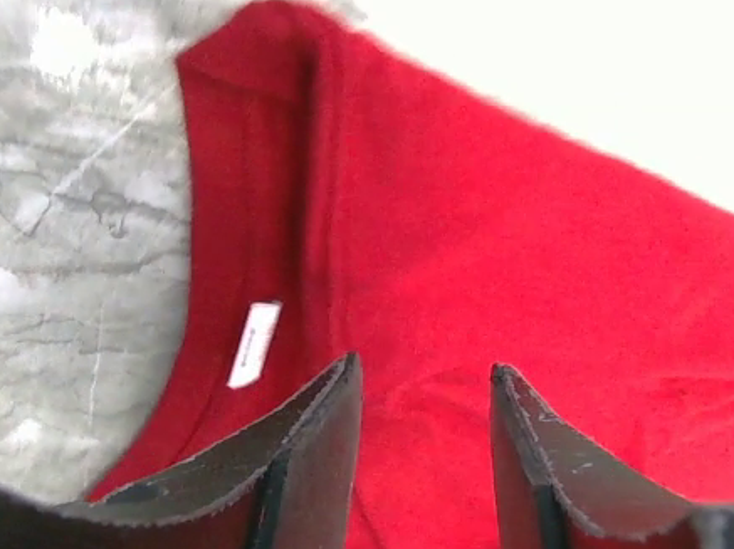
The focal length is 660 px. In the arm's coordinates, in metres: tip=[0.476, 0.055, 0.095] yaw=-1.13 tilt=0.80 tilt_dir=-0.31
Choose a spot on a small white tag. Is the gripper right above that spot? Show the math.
Small white tag: at (261, 323)
Going straight down, the gripper lands at: (297, 289)
Offset right in the image ≈ -0.012 m
Offset up in the image ≈ -0.009 m
Image right, in the arm's axes = (cos(yaw), sin(yaw)) = (cos(-1.13), sin(-1.13)) = (0.427, -0.904)
Image up, in the arm's axes = (-sin(yaw), cos(yaw)) = (0.904, 0.427)
Move = offset right × image right + offset up × image up = -0.012 × (0.427, -0.904) + (-0.009) × (0.904, 0.427) = (-0.013, 0.007) m
Target = tip + move = (0.476, 0.055) + (-0.013, 0.007) = (0.463, 0.062) m
Distance to move = √((-0.013)² + 0.007²) = 0.015 m
Lined up (within 0.02 m)? 0.015 < 0.02, so yes
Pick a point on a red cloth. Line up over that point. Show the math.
Red cloth: at (437, 235)
Going straight down, the gripper lands at: (297, 289)
Offset right in the image ≈ 0.053 m
Offset up in the image ≈ 0.011 m
Image right, in the arm's axes = (cos(yaw), sin(yaw)) = (cos(-1.13), sin(-1.13)) = (0.427, -0.904)
Image up, in the arm's axes = (-sin(yaw), cos(yaw)) = (0.904, 0.427)
Move = offset right × image right + offset up × image up = 0.053 × (0.427, -0.904) + 0.011 × (0.904, 0.427) = (0.033, -0.043) m
Target = tip + move = (0.476, 0.055) + (0.033, -0.043) = (0.509, 0.012) m
Distance to move = √(0.033² + (-0.043)²) = 0.054 m
Lined up to begin with (within 0.02 m)? 0.054 ≥ 0.02, so no
